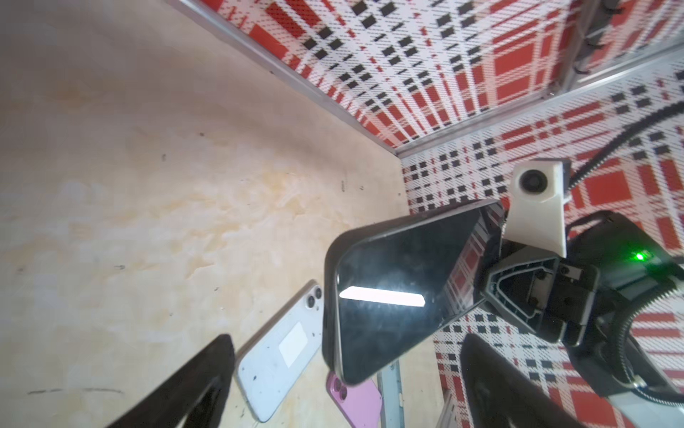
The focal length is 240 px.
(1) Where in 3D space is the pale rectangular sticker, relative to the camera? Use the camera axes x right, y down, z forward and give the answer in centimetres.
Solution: (-6.4, 15.1, 29.3)
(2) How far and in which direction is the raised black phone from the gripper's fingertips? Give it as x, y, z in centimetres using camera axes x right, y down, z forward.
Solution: (2.4, -1.0, 3.1)
